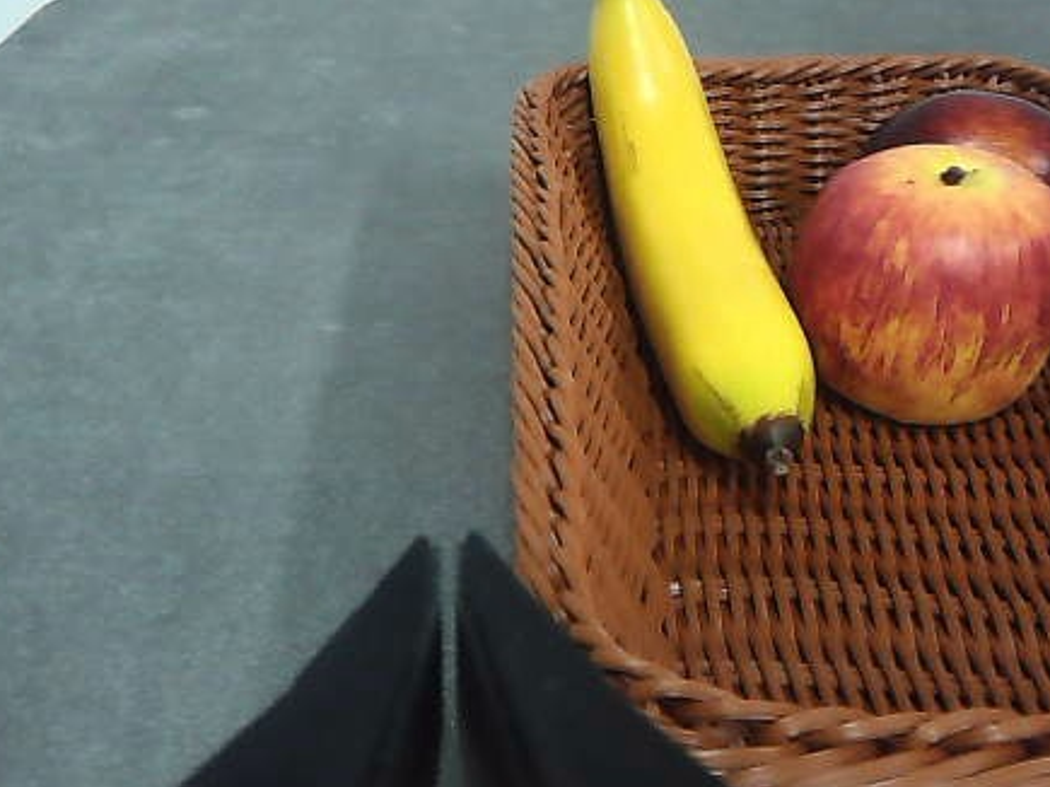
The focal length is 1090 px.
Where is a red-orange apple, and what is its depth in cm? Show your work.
Pixel: (932, 281)
Opposite edges: (930, 146), (930, 423)
Size in the image = 423 - 146 = 277 px
True size ≈ 7.5 cm
Depth = focal length × true size / size in the image = 1090 × 7.5 / 277 = 29.5 cm
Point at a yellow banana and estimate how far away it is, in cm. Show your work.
Pixel: (686, 232)
Opposite edges: (613, 218), (727, 172)
Size in the image = √((727 - 613)² + (218 - 172)²) = 123 px
True size ≈ 3.7 cm
Depth = focal length × true size / size in the image = 1090 × 3.7 / 123 = 32.8 cm
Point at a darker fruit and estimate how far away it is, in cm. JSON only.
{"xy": [986, 124], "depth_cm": 32.8}
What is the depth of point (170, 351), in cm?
35.6
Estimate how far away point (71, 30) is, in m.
0.649
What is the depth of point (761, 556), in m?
0.266
